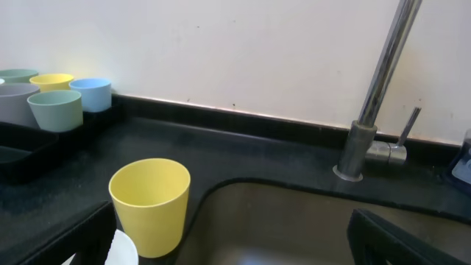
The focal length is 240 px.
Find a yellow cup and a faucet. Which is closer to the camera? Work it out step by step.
Yellow cup: at (149, 184), depth ~ 27.2 cm
Faucet: at (362, 149), depth ~ 37.7 cm
Compare the depths: 27.2 < 37.7
Answer: yellow cup
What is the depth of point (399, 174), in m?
0.432
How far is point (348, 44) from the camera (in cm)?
42.9
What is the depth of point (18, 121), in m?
0.404
